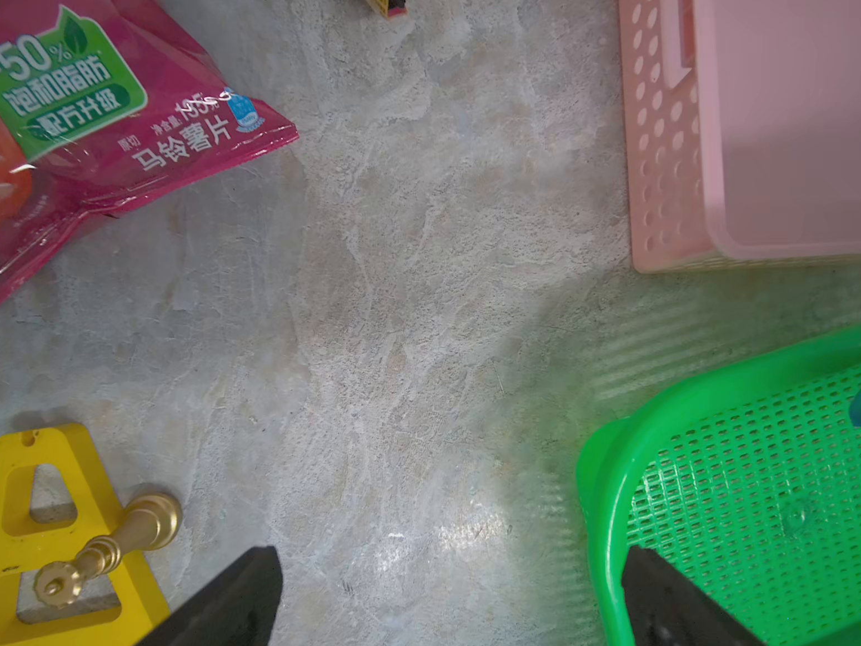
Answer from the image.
how much do i slide the jaws over and up or down so they're lined up on the magenta chip bag at x=78, y=127
164 mm to the left and 94 mm up, roughly.
How far ahead, along the approach direction, is the magenta chip bag at x=78, y=127 from the gripper fingers?
Estimated 123 mm.
